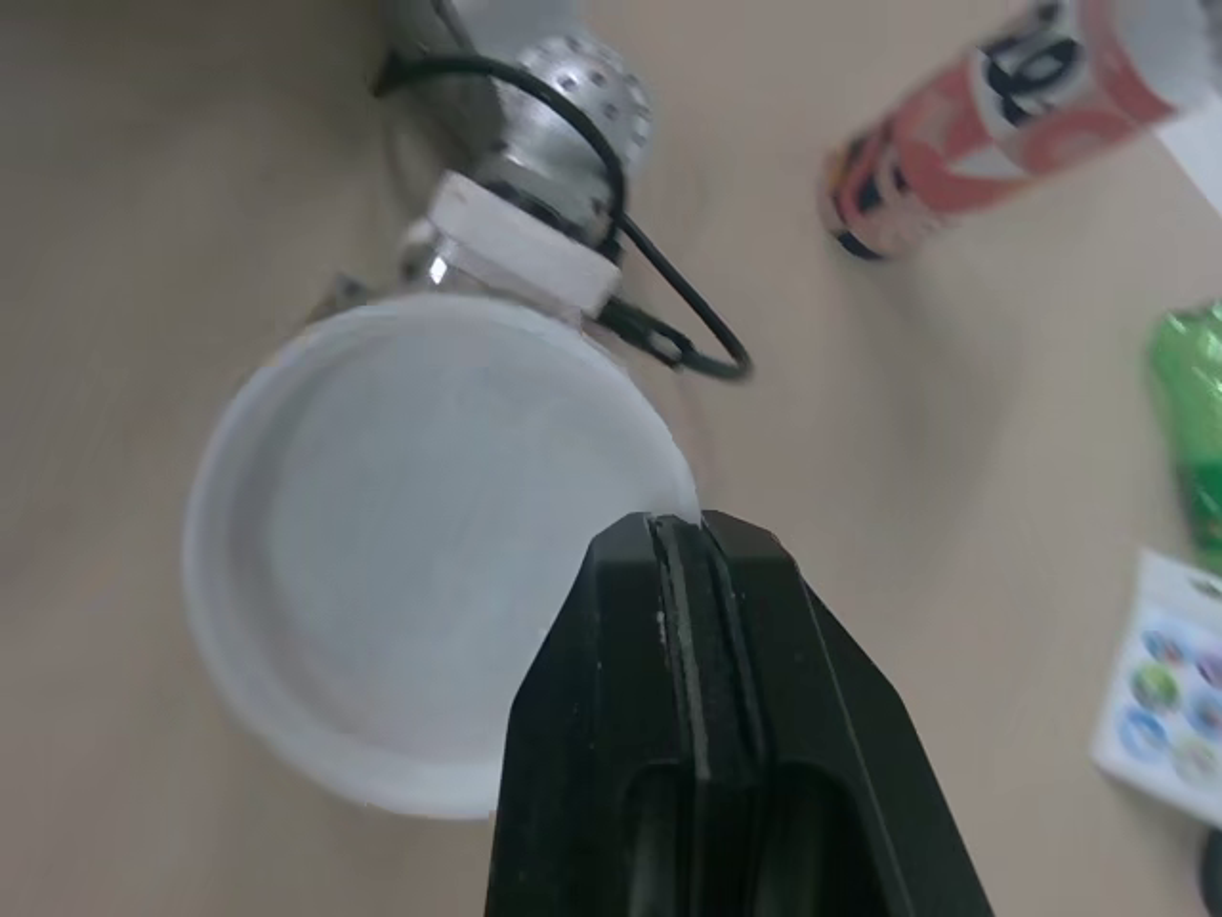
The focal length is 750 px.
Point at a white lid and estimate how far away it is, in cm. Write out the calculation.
Pixel: (409, 482)
Opposite edges: (267, 742), (559, 324)
Apparent size = sqrt((559 - 267)^2 + (742 - 324)^2) = 510 px
True size ≈ 6.7 cm
Distance = focal length * true size / apparent size = 750 * 6.7 / 510 = 9.9 cm
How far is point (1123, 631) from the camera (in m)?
0.430
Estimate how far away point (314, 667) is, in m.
0.104
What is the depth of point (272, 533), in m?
0.103
